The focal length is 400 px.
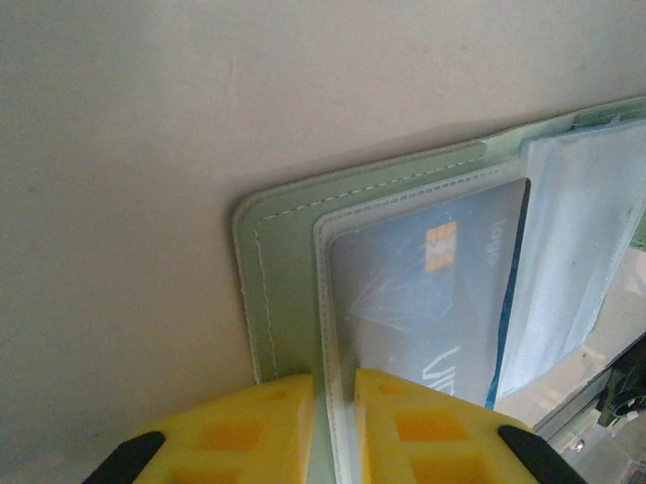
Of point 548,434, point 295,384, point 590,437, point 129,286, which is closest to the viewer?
point 129,286

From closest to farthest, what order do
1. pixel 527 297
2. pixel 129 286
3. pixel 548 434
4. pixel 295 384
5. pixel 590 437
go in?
1. pixel 129 286
2. pixel 295 384
3. pixel 527 297
4. pixel 548 434
5. pixel 590 437

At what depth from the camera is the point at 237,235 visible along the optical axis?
0.07m

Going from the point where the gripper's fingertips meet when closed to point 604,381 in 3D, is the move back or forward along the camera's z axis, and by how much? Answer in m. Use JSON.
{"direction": "forward", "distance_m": 0.191}

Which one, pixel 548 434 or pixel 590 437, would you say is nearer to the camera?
pixel 548 434

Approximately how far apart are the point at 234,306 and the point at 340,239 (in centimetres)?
2.3

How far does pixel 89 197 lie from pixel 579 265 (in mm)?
171

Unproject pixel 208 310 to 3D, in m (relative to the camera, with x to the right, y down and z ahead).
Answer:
(-0.020, 0.012, 0.070)

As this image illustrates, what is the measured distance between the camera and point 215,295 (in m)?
0.07

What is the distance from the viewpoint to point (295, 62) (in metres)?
0.06

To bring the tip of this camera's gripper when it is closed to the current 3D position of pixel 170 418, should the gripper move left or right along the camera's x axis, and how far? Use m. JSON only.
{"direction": "left", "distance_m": 0.029}

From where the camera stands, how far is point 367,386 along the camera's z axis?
79mm

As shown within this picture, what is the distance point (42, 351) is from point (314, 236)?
1.79 inches

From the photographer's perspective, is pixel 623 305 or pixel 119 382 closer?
pixel 119 382

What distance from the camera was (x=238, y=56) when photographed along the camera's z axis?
56mm

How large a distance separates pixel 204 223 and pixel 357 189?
29 mm

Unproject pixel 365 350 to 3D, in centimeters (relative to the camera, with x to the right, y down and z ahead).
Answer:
(1.0, 2.6, 9.5)

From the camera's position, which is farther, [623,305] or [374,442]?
[623,305]

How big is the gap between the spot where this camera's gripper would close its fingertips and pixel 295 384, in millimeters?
16

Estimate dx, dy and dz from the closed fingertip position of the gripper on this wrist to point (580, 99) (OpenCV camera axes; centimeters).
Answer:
(7.2, -7.6, 1.9)

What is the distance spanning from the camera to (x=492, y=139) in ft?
0.30

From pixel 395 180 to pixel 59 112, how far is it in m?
0.06

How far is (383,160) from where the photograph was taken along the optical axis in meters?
0.08

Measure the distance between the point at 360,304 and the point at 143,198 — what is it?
50 mm

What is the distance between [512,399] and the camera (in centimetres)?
18.5

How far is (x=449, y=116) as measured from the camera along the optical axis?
3.34 inches

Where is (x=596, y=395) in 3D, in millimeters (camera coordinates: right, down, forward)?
(200, 114, 288)
